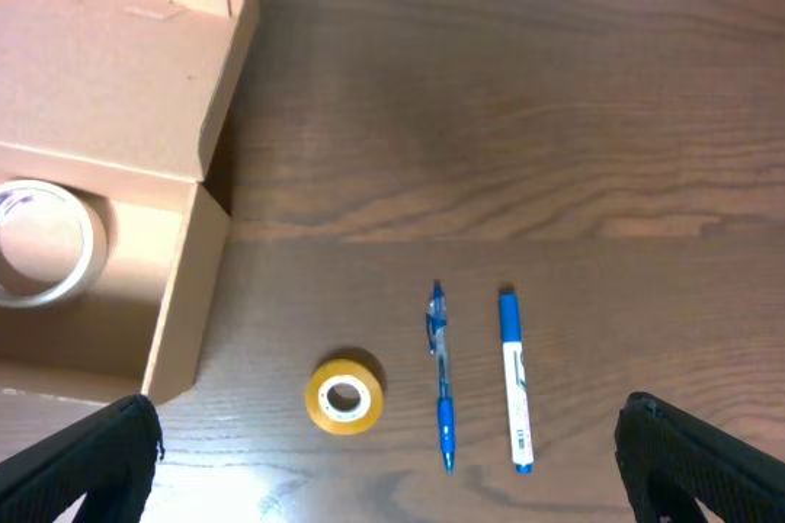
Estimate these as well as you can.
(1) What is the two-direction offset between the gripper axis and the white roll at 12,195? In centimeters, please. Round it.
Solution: The in-plane displacement from the gripper axis to the white roll at 12,195 amounts to 27 centimeters left and 3 centimeters down.
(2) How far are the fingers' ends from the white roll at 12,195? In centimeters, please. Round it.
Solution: The fingertips are 37 centimeters from the white roll at 12,195.
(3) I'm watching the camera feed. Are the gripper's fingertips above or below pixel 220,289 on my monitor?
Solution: In the photo, the gripper's fingertips are below pixel 220,289.
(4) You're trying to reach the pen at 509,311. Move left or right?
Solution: My answer: right.
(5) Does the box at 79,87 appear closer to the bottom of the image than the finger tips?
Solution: No.
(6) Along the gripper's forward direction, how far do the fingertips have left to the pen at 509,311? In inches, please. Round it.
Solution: 10 inches from the fingertips.
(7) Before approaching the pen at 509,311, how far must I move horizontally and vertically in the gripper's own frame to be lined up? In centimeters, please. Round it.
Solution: The sideways and vertical offset from the gripper's axis to the pen at 509,311 is 10 centimeters right and 12 centimeters down.
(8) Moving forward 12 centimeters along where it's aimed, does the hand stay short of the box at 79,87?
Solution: yes
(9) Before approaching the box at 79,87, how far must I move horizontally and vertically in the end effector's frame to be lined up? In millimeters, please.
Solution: To line the gripper up with the box at 79,87 in its own frame, it should move 186 millimeters left and 48 millimeters up.
